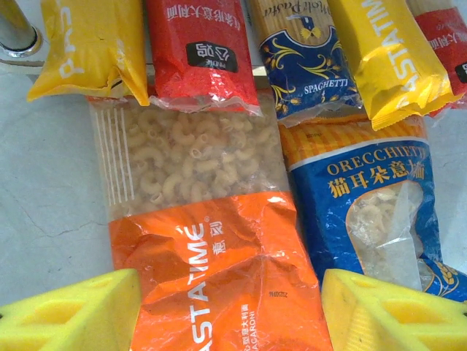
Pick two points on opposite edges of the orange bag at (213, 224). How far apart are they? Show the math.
Real size ≈ 15.4 cm
Edge pixels: (111, 239), (295, 213)
Apparent size = √((295 − 111)² + (239 − 213)²) = 186 px
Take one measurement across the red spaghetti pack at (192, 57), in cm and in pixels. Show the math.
Real size ≈ 7.5 cm
Edge pixels: (153, 60), (249, 54)
Apparent size = √((249 − 153)² + (60 − 54)²) = 96 px
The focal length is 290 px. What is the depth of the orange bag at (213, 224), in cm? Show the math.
Distance from the camera = focal length × real size ÷ apparent size = 290 × 15.4 ÷ 186 = 24.0 cm
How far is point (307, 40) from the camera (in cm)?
24.0
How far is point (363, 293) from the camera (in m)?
0.072
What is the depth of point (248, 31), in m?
0.263
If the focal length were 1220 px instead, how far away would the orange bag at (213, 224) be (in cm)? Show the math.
Distance from the camera = focal length × real size ÷ apparent size = 1220 × 15.4 ÷ 186 = 101.0 cm
